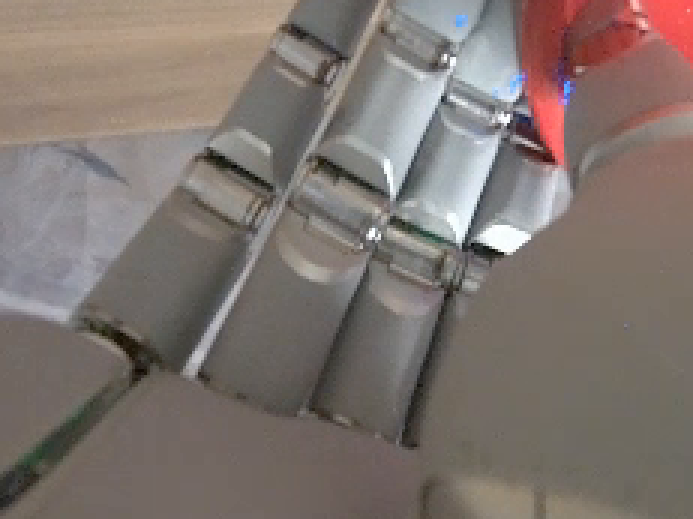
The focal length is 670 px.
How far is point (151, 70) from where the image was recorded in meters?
0.419

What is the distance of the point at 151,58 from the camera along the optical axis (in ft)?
1.328

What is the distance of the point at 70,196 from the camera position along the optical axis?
0.556 meters

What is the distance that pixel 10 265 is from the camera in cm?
56.3

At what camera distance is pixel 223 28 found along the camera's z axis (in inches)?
14.54

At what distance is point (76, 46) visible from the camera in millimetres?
382

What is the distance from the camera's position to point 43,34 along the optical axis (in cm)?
36.4

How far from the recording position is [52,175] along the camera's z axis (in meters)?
0.558
